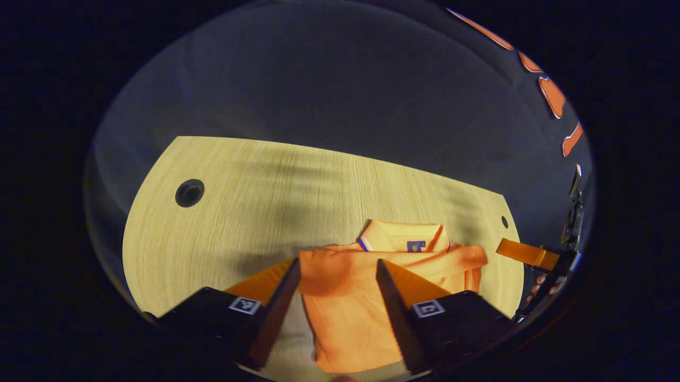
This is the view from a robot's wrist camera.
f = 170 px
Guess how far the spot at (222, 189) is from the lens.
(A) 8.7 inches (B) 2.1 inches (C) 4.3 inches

A

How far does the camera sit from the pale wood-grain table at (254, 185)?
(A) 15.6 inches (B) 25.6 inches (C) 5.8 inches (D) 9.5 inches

D

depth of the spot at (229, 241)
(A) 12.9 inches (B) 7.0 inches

B

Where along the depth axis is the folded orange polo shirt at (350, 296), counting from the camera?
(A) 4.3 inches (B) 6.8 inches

B

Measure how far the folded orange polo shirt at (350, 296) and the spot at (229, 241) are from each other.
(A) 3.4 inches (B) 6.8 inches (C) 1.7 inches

B

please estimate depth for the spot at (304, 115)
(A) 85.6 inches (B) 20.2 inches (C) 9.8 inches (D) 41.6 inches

C

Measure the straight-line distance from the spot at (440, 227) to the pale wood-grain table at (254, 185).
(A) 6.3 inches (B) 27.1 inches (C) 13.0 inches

C

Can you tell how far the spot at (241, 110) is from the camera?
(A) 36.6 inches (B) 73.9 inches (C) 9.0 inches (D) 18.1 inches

C

